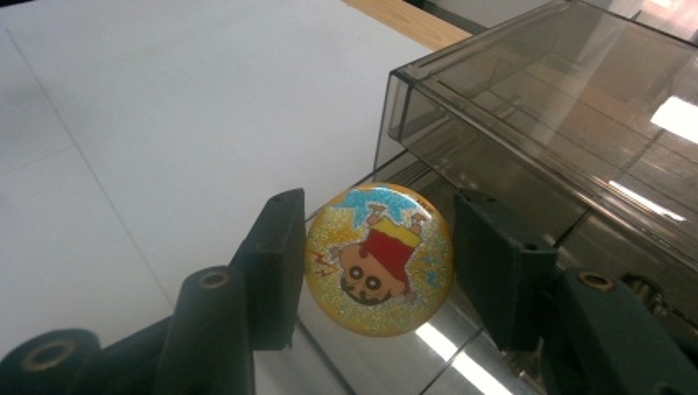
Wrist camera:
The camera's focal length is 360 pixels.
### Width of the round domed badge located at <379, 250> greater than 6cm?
no

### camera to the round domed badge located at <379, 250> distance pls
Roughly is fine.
9cm

